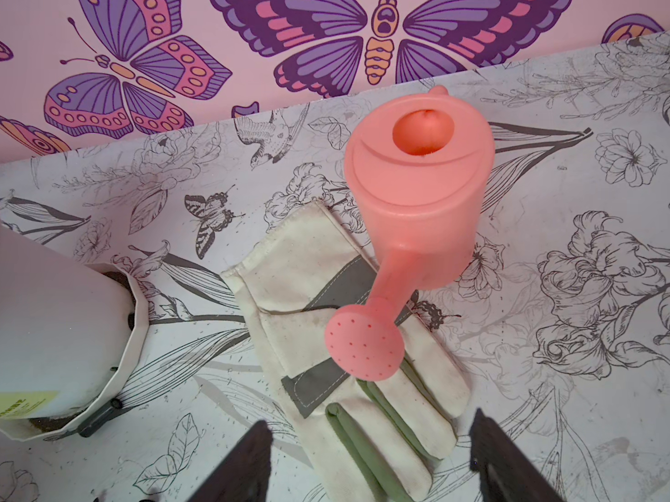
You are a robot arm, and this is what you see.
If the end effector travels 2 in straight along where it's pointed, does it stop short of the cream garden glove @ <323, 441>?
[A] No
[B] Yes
[B] Yes
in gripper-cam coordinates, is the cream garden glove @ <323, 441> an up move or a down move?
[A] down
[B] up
[A] down
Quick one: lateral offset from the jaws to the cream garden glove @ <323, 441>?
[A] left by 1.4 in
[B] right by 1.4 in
[A] left by 1.4 in
